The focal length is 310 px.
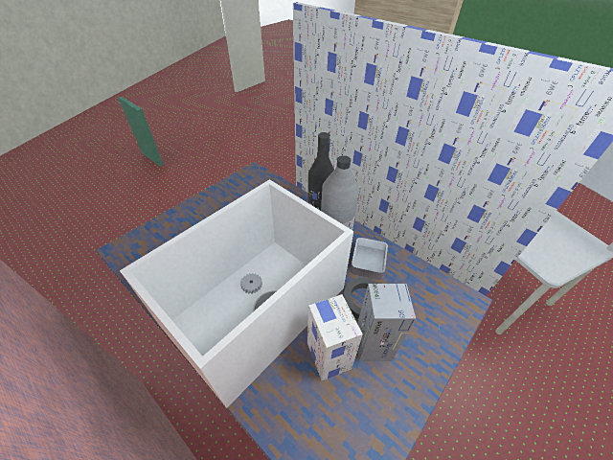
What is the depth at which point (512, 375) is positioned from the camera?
1.409 m

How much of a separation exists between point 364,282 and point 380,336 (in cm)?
21.7

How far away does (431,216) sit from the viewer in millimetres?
1077

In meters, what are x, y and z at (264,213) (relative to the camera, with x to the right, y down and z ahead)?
(-0.109, -0.044, 0.802)

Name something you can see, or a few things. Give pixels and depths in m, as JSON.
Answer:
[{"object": "tray", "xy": [369, 258], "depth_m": 0.874}, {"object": "gear", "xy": [251, 283], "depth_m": 0.811}, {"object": "box", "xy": [332, 336], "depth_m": 0.538}]

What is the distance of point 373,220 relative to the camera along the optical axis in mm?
1292

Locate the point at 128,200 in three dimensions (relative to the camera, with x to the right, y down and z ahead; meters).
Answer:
(-1.277, -0.210, 2.206)

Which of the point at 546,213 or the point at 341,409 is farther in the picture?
the point at 546,213

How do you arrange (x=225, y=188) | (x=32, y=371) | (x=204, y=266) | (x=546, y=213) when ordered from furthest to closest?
1. (x=225, y=188)
2. (x=546, y=213)
3. (x=204, y=266)
4. (x=32, y=371)

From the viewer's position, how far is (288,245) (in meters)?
0.863

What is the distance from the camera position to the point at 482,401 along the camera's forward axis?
1334mm

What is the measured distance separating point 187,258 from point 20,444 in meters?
0.397

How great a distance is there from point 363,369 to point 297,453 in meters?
0.205

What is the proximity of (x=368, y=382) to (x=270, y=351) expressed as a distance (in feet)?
0.714

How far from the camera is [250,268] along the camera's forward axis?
2.773 ft

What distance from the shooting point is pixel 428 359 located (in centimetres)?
68.3

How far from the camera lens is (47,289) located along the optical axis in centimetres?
169.4

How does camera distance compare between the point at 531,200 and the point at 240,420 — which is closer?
the point at 240,420
